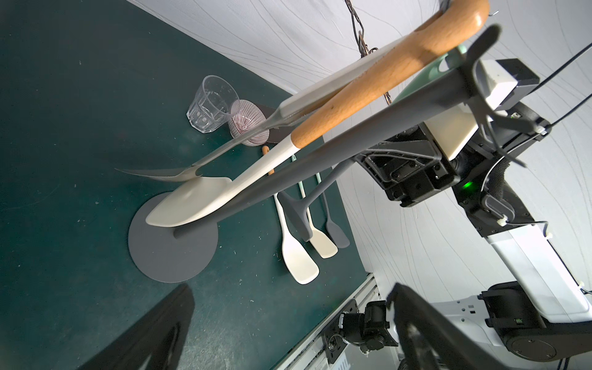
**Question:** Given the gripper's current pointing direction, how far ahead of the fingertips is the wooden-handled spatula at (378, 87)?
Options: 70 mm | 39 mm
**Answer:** 70 mm

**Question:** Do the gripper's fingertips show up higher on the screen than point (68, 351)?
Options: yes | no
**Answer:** yes

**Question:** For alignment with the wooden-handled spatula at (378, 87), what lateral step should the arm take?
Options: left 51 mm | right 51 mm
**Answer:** right 51 mm

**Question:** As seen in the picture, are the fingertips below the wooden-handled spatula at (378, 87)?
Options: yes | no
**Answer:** yes

